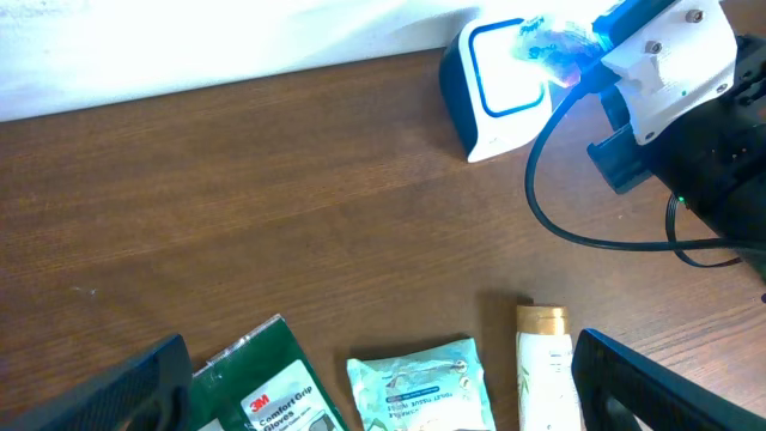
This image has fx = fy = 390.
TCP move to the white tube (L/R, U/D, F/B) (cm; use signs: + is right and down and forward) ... (15.2, 23.9, 17.3)
